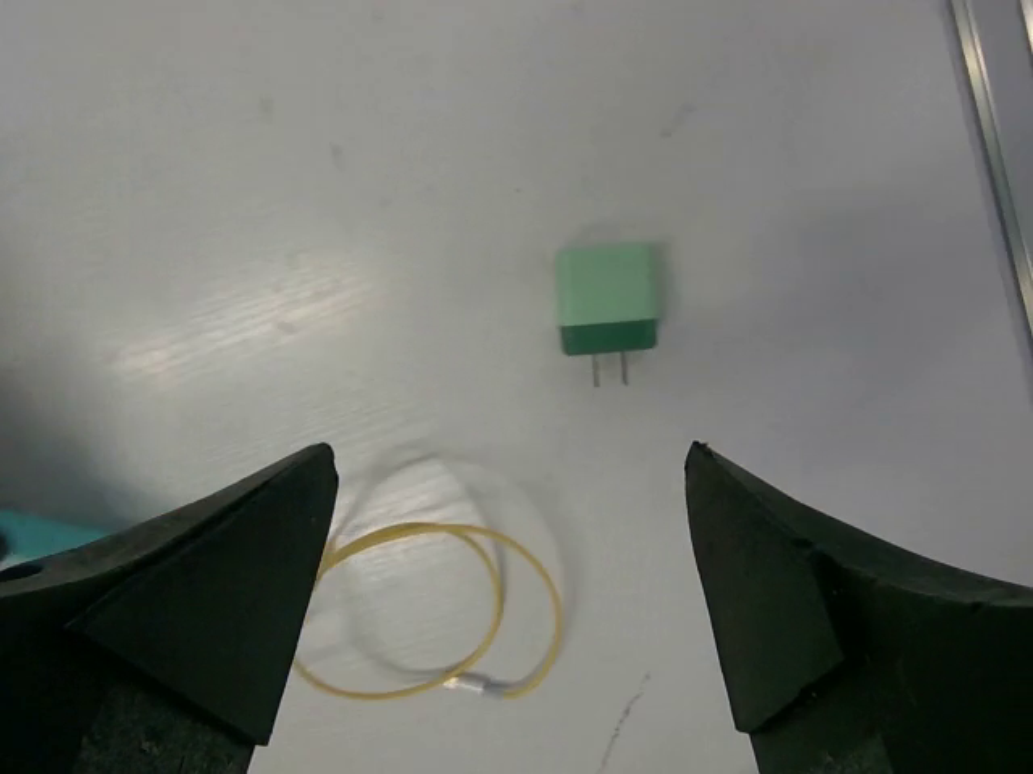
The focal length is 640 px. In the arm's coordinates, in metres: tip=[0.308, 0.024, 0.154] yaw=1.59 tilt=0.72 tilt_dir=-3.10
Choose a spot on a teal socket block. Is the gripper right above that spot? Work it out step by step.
Teal socket block: pixel (607, 291)
Where the gripper would land: (529, 376)
Error right in the image ≈ 0.033 m
Error up in the image ≈ 0.039 m
Image right, in the arm's axes = (cos(yaw), sin(yaw)) = (cos(1.59), sin(1.59)) = (-0.019, 1.000)
Image up, in the arm's axes = (-sin(yaw), cos(yaw)) = (-1.000, -0.019)
Move = error right · image right + error up · image up = 0.033 · (-0.019, 1.000) + 0.039 · (-1.000, -0.019) = (-0.040, 0.032) m
Target = tip + move = (0.308, 0.024) + (-0.040, 0.032) = (0.268, 0.056) m
Length of the move = √((-0.040)² + 0.032²) = 0.051 m
Lined up (within 0.02 m)? 0.051 ≥ 0.02, so no
